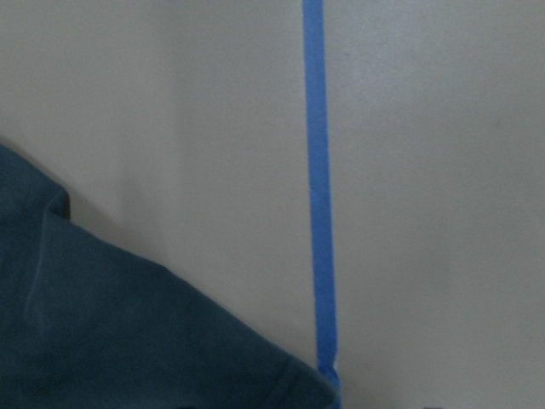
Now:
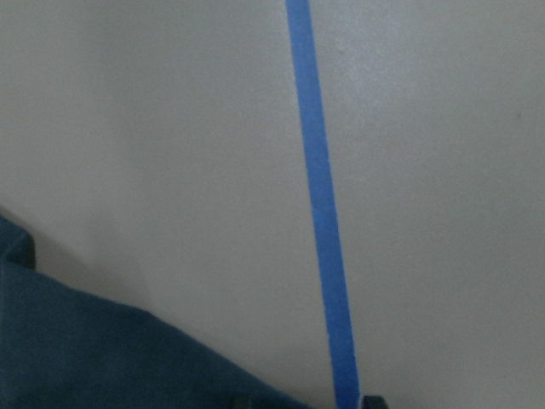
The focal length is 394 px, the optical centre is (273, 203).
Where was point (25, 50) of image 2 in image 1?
[69, 30]
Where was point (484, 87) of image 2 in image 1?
[470, 95]
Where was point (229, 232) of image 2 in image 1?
[237, 204]
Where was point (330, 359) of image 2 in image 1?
[314, 318]
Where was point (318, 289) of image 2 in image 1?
[309, 259]
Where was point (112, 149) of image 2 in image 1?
[141, 125]
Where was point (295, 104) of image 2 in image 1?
[302, 97]
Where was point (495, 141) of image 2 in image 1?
[474, 143]
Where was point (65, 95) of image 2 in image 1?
[103, 74]
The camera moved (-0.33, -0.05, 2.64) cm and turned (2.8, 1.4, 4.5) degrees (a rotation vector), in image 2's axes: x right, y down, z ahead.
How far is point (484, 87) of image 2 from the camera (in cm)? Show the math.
In image 1: (470, 95)
Lens distortion: small
Without the rotation = (470, 95) rotated by (-2.8, -1.4, -4.5) degrees = (448, 102)
Parallax in x = 448 − 484 = -36 px
Pixels from centre = 448 − 273 = 175 px
Depth = (focal length × move right − pixels from centre × move ahead) ÷ parallax = (394 × (-0.33) − 175 × 2.64) ÷ (-36) = (-130.02 − 462) ÷ (-36) = -592.02 ÷ (-36) = 16.4 cm
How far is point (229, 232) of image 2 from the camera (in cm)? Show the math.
In image 1: (237, 204)
Lens distortion: small
Without the rotation = (237, 204) rotated by (-2.8, -1.4, -4.5) degrees = (228, 226)
Parallax in y = 226 − 232 = -6 px, too small to triangulate
Estimated depth ≈ 17.0 cm
